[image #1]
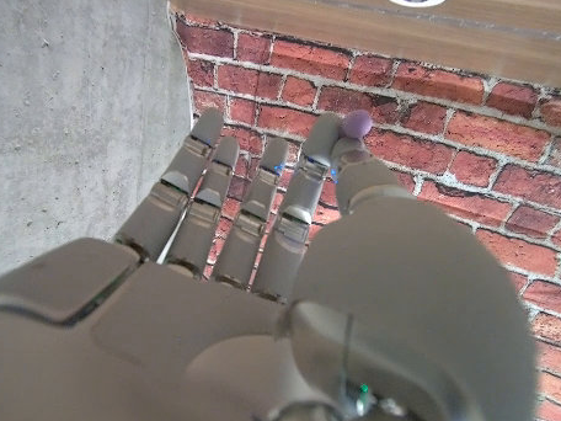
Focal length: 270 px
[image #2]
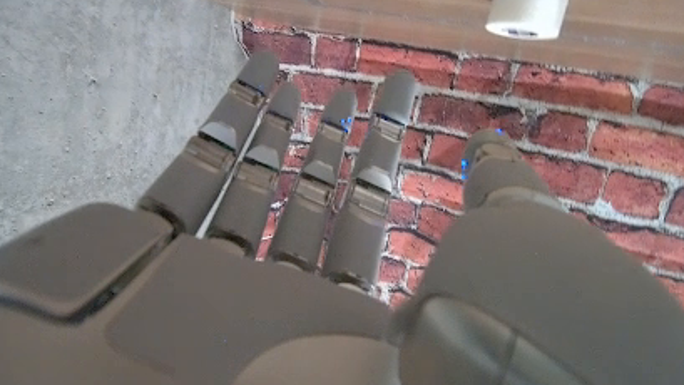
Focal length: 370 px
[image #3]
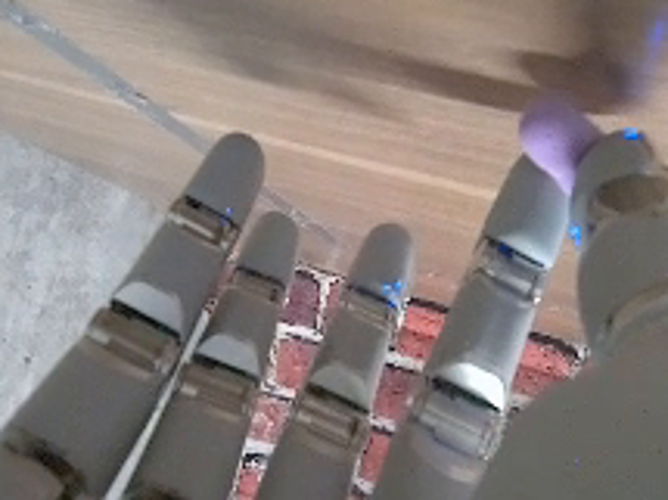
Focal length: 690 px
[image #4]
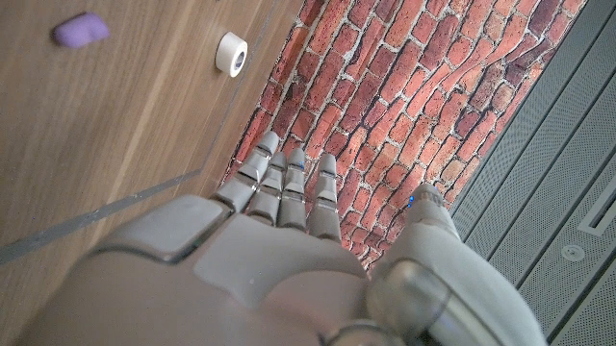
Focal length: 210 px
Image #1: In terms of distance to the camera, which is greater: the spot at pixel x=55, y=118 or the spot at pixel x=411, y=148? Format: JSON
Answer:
{"estimate": "spot at pixel x=411, y=148"}
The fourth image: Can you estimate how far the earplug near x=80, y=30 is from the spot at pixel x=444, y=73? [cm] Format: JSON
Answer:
{"estimate_cm": 87.1}
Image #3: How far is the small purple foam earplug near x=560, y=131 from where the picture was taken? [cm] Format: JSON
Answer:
{"estimate_cm": 13.2}
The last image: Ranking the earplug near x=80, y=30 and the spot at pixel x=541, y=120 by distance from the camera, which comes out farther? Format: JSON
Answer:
{"estimate": "spot at pixel x=541, y=120"}
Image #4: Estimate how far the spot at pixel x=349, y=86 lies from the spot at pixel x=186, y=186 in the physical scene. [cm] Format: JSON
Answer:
{"estimate_cm": 55.5}
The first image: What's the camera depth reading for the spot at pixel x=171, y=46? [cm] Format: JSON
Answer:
{"estimate_cm": 64.8}
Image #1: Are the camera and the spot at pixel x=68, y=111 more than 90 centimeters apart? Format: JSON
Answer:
{"estimate": false}
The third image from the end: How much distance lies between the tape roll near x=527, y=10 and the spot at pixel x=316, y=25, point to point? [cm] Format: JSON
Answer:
{"estimate_cm": 44.9}
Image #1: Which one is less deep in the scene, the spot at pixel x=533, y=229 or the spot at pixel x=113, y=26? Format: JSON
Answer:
{"estimate": "spot at pixel x=113, y=26"}
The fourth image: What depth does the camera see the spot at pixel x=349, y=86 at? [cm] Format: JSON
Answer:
{"estimate_cm": 70.8}
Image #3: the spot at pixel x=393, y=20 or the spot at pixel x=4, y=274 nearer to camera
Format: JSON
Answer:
{"estimate": "spot at pixel x=393, y=20"}
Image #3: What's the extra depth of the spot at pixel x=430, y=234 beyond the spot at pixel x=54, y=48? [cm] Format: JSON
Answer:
{"estimate_cm": 10.9}
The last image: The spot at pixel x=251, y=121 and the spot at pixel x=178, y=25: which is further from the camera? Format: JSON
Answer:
{"estimate": "spot at pixel x=251, y=121"}
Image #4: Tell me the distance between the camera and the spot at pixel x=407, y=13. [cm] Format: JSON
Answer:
{"estimate_cm": 69.1}
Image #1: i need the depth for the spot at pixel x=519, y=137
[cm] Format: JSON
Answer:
{"estimate_cm": 63.1}
